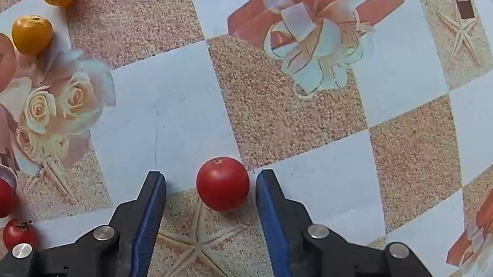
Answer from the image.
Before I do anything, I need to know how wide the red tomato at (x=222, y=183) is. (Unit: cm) Approximately 2.2 cm.
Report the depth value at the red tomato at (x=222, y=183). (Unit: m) Approximately 0.110 m.
